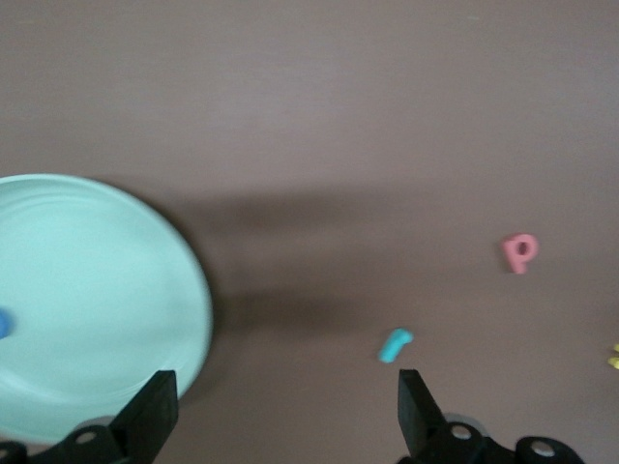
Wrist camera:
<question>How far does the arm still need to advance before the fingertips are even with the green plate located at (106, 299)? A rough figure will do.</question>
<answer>Approx. 12 cm</answer>
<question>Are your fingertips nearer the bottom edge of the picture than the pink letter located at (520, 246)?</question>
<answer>Yes</answer>
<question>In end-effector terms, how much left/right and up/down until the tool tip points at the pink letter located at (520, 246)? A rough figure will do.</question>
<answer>Right by 19 cm and up by 4 cm</answer>
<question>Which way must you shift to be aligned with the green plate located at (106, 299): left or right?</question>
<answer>Left</answer>
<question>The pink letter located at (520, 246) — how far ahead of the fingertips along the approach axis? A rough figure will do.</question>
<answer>Approx. 16 cm</answer>
